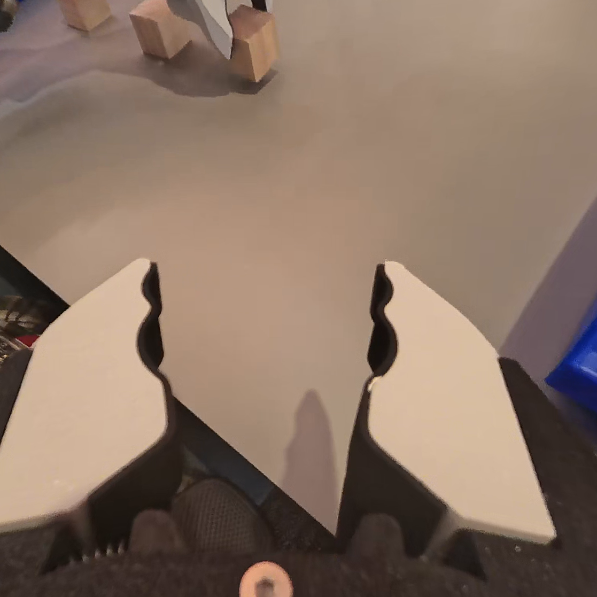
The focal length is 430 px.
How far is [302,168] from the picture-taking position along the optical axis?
0.344 meters

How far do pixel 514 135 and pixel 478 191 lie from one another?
6.7 cm

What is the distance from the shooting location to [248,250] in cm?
30.8

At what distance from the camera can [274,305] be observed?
0.285 meters

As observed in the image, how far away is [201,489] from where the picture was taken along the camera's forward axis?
274 millimetres

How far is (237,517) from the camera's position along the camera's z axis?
0.869 feet

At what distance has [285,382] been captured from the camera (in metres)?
0.259

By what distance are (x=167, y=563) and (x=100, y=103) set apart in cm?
45.3

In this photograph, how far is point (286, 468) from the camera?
235mm

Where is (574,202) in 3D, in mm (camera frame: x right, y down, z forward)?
(189, -67, 312)

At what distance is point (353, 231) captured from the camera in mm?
311

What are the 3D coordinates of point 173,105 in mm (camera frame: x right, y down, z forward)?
(-119, -183, 395)

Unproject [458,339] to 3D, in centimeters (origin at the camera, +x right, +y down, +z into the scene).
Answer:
(3.4, 0.9, 9.8)

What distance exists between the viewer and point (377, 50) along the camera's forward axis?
0.415 meters
